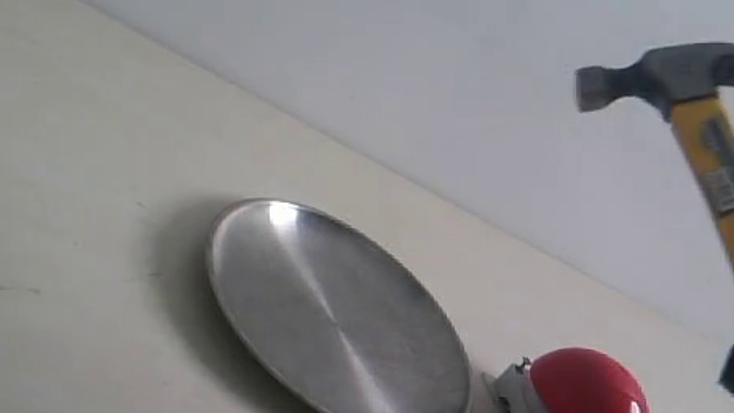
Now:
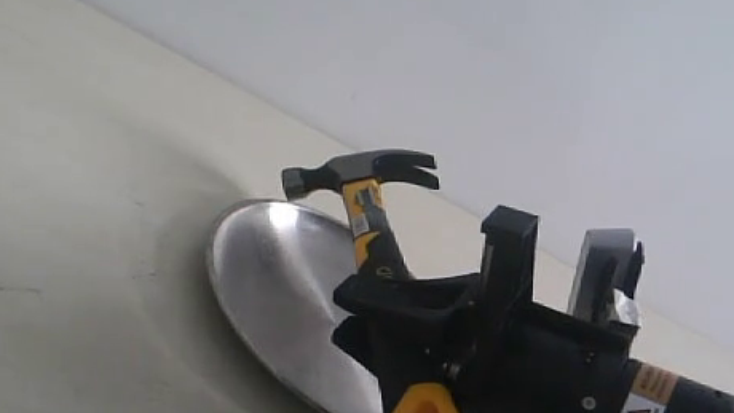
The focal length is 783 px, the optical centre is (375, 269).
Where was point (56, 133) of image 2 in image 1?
[56, 133]
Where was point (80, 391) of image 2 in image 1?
[80, 391]
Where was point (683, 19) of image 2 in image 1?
[682, 20]
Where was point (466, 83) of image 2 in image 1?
[466, 84]
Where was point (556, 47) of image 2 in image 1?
[555, 47]
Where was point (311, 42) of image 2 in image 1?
[311, 42]
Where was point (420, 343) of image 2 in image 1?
moved
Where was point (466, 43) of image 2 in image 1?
[466, 44]
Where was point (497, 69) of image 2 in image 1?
[496, 69]
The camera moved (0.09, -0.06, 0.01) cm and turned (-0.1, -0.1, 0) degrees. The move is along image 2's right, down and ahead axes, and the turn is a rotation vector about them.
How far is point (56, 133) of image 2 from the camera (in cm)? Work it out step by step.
Same point in image 1: (56, 133)
Lens distortion: small
Without the rotation = (56, 133) rotated by (0.1, 0.1, 0) degrees = (57, 132)
Disparity in x = 57 - 56 = 1 px, too small to triangulate
Depth by eye ≈ 47.3 cm
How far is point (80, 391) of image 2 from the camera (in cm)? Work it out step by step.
Same point in image 1: (80, 391)
Lens distortion: small
Without the rotation = (80, 391) rotated by (0.1, 0.1, 0) degrees = (82, 390)
Disparity in x = 82 - 80 = 2 px, too small to triangulate
Depth by eye ≈ 34.7 cm
